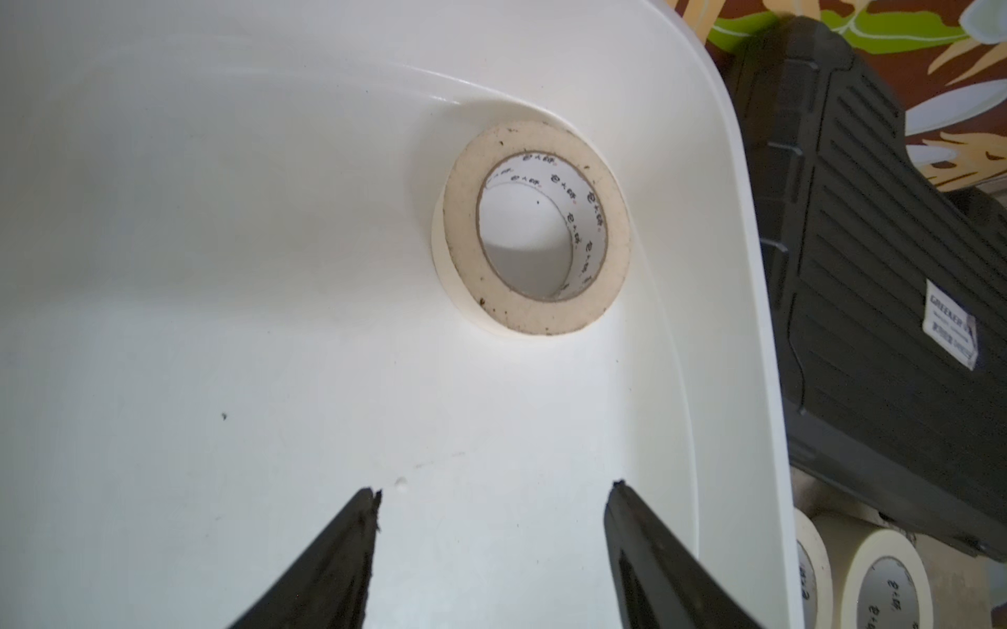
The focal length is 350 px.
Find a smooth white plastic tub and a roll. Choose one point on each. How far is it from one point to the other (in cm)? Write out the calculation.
Smooth white plastic tub: at (232, 145), depth ≈ 17.5 cm
Roll: at (536, 155), depth ≈ 20.1 cm
Difference across the image ≈ 15.4 cm
Depth difference = 20.1 − 17.5 = 2.6 cm
Total distance = √(difference across the image² + depth difference²) = √(15.4² + 2.6²) = 15.6 cm
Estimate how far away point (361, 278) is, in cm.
19.1
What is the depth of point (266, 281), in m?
0.176
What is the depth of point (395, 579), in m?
0.183
